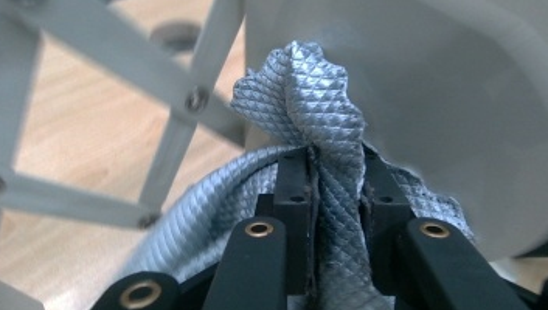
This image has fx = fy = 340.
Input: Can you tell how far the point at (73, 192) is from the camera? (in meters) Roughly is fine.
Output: 0.11
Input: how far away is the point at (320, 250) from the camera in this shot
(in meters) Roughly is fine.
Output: 0.08
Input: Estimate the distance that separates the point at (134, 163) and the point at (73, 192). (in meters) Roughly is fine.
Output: 0.11
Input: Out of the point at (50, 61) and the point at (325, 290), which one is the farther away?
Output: point at (50, 61)
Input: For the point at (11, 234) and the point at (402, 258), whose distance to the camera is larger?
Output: point at (11, 234)
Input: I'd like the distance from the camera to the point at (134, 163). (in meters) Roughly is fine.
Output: 0.22
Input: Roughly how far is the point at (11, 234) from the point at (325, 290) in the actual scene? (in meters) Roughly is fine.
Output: 0.18
